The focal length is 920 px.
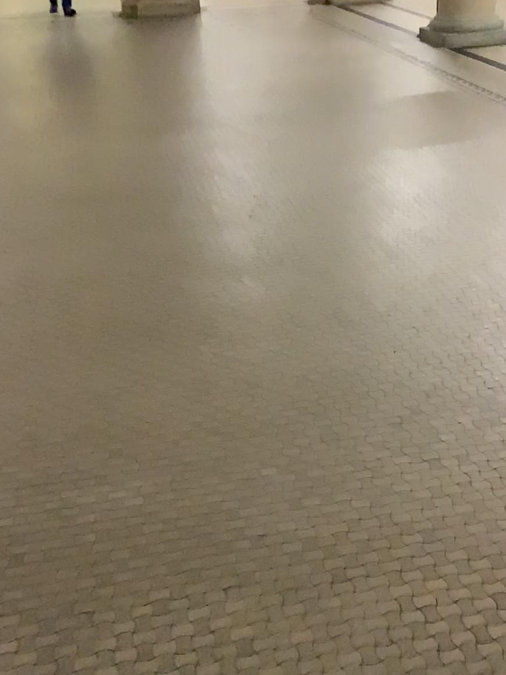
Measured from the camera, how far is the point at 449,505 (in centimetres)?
226

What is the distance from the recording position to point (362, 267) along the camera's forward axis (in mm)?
3653

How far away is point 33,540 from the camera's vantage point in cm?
224

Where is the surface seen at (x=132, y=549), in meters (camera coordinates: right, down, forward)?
(-0.28, 0.49, 2.19)

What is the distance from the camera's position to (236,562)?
2.13 meters

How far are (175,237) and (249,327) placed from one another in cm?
99

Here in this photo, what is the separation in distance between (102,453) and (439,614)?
106 cm

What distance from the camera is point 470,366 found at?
9.45 feet

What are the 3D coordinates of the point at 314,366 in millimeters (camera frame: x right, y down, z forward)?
(198, 94, 2955)

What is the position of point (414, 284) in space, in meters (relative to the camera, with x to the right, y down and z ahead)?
(0.61, -0.20, 3.48)

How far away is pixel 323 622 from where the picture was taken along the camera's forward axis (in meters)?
1.94

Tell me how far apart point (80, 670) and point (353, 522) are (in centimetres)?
72

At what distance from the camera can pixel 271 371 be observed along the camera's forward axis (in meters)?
2.95

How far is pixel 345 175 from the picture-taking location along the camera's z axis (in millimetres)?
4691

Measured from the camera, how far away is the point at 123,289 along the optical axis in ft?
11.8
